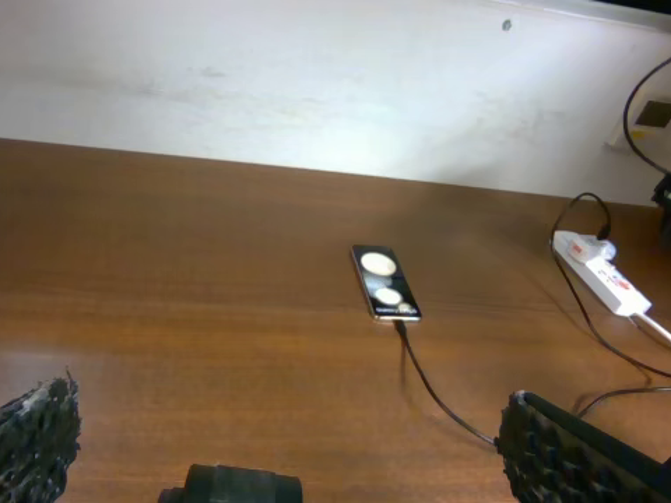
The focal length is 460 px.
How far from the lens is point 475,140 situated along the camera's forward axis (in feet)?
3.244

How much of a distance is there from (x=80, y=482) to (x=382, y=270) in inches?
18.82

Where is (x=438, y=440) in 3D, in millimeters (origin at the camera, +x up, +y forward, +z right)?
(-202, 491, 108)

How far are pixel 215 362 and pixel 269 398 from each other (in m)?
0.075

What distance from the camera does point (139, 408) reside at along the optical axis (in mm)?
436

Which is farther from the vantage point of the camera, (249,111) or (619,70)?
(619,70)

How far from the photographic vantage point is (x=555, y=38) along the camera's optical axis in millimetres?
887

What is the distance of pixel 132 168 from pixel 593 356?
0.806 metres

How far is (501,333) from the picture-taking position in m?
0.661

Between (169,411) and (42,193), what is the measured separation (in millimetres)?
461

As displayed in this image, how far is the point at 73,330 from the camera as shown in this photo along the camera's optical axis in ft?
1.614

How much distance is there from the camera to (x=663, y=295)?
84.5 centimetres

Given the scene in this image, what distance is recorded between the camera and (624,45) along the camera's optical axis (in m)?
0.921

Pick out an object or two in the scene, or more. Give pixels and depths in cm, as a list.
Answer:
- white wall (269, 84): 83.6 cm

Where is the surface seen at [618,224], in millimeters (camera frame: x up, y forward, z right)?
(61, 1065, 632)

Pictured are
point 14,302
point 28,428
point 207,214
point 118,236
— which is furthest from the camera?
point 207,214

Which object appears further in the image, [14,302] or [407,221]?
[407,221]

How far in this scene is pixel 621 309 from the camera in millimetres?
756
